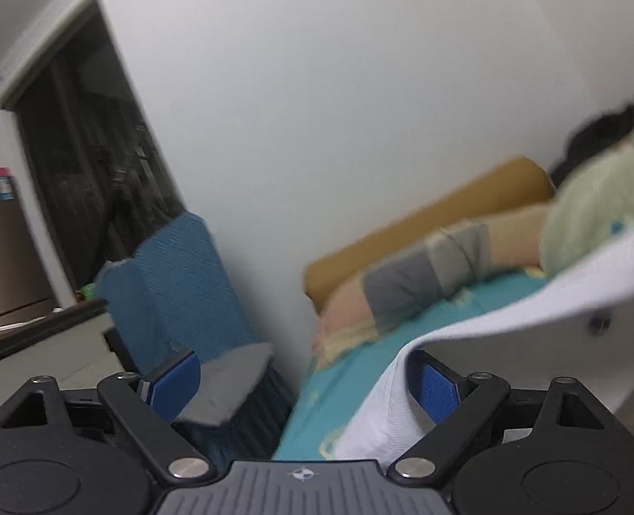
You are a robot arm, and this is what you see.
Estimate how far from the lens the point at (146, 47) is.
132.7 cm
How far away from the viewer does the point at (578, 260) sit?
44.5 cm
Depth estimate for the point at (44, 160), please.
164.0 cm
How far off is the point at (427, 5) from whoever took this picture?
108.2 cm
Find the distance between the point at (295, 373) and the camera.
138.2 cm
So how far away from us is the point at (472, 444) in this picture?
6.8 cm
